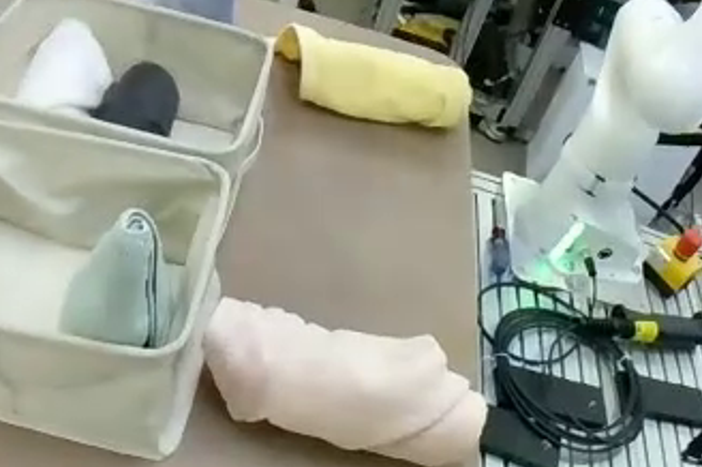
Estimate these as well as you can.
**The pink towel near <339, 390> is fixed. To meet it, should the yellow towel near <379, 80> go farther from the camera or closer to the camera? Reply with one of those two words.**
closer

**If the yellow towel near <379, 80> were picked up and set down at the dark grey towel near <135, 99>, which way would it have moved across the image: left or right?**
left

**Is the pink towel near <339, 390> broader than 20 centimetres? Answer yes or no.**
No.

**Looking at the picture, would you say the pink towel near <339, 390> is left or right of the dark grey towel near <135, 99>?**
right

